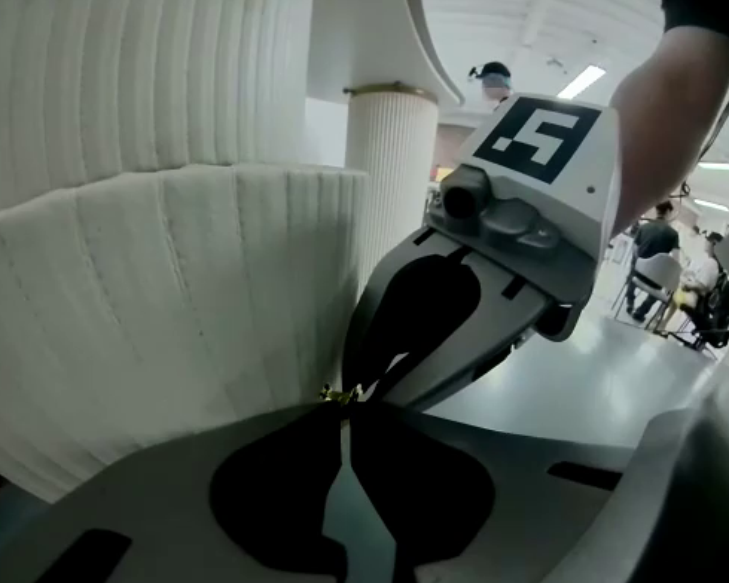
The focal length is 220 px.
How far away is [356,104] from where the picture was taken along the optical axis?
1.923ft

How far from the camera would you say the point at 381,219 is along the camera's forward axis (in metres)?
0.746

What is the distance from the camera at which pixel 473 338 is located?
3.68 inches

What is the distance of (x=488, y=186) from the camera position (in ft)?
0.347

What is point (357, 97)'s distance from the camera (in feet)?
1.884

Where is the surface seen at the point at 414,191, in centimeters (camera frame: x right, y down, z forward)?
(17.6, -34.5, 73.8)

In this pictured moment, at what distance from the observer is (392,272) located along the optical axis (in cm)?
13.6

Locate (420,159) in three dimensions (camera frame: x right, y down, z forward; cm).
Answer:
(19.3, -43.5, 68.6)

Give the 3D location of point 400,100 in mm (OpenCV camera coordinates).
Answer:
(120, -552, 541)

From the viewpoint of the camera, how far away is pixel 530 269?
93mm

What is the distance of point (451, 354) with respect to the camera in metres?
0.093

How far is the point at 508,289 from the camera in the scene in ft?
0.320
